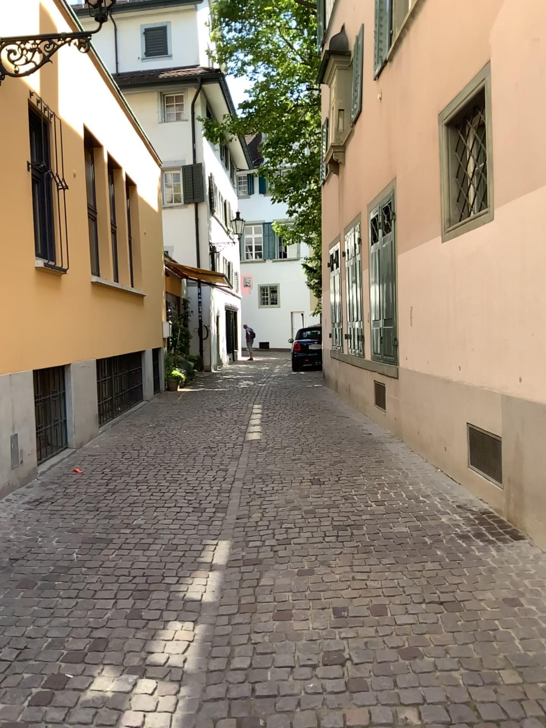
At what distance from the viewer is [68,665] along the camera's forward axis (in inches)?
104

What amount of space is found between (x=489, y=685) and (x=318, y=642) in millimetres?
747

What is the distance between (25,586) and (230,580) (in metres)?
1.15

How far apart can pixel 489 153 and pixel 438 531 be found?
8.63 feet

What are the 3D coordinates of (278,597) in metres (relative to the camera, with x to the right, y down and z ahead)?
(0.02, 1.26, 3.22)

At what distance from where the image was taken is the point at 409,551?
3725mm

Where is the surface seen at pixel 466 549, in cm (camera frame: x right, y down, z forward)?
(118, 115, 371)

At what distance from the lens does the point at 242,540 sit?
4070 mm

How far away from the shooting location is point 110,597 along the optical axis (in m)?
3.26

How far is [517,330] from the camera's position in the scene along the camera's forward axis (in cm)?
397

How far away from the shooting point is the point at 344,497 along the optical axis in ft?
16.1

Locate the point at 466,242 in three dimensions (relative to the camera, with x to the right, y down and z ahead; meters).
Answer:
(1.51, -0.94, 4.73)

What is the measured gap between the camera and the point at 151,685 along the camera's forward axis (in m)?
2.50

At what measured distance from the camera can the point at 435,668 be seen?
2.50 meters

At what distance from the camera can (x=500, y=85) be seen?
13.1 ft

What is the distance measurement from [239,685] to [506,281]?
3019mm

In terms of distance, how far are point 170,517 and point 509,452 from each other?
98.0 inches
